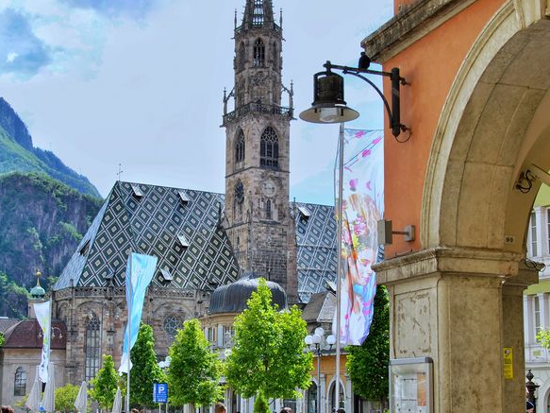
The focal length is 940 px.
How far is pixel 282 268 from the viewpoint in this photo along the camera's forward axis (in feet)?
248

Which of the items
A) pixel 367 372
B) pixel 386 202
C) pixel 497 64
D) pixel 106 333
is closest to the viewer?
pixel 497 64

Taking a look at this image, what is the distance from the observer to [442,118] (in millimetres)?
7864

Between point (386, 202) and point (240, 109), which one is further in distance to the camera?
point (240, 109)

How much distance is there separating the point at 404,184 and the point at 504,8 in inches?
76.7

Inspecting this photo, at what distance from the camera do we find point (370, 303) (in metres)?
19.1

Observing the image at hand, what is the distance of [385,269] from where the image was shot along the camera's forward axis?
836cm

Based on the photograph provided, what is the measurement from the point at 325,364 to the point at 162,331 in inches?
1031

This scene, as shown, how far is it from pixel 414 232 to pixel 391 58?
5.78ft

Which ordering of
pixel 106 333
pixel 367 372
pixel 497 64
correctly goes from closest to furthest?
pixel 497 64, pixel 367 372, pixel 106 333

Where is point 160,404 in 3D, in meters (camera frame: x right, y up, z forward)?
(-7.72, -13.40, 62.94)

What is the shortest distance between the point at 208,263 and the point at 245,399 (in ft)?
95.9

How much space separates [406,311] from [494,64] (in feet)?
7.22

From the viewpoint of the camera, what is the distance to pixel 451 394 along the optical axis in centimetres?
746

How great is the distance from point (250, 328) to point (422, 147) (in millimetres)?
36213

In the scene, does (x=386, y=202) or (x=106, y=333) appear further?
(x=106, y=333)

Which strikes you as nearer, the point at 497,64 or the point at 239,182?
the point at 497,64

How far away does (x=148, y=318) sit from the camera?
73.8m

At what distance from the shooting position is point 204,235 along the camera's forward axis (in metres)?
79.4

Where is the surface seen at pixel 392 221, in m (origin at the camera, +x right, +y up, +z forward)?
(1.07, -0.14, 8.53)

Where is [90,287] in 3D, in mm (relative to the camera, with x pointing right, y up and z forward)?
(-14540, -6378, 73357)

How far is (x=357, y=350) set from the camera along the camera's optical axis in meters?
39.8

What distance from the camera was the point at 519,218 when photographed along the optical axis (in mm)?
8843
